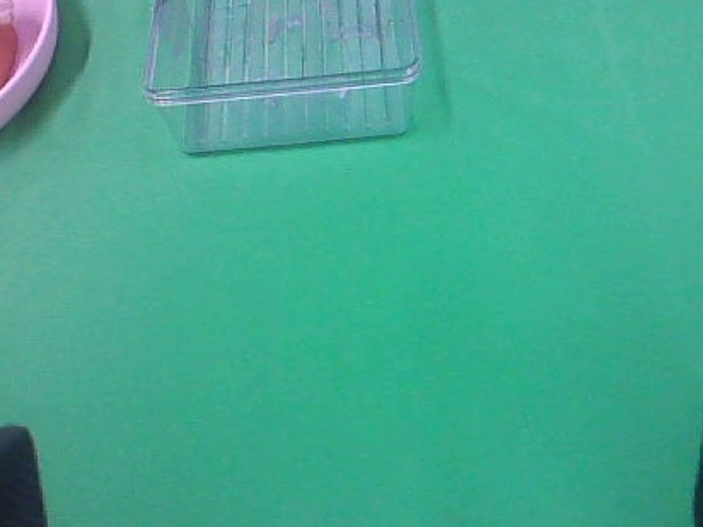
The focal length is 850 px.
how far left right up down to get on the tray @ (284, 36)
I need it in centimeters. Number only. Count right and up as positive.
(-3.1, 1.4)
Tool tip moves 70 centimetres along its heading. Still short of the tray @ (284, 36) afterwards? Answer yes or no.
no
